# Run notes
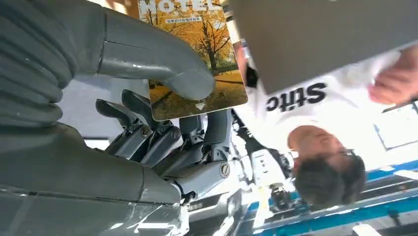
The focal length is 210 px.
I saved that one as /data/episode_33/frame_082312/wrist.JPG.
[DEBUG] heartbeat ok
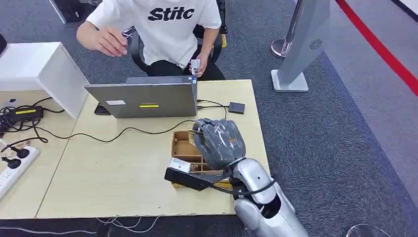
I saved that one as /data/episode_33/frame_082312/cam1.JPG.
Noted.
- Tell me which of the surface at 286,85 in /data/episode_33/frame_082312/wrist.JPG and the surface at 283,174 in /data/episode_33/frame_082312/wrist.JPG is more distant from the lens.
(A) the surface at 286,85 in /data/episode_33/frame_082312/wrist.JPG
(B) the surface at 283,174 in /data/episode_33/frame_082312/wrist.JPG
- B
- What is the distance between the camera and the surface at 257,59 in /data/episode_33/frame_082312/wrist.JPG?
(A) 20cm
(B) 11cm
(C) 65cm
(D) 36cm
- D
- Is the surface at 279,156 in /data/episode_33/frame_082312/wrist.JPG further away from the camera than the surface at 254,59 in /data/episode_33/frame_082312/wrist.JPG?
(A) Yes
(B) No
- A
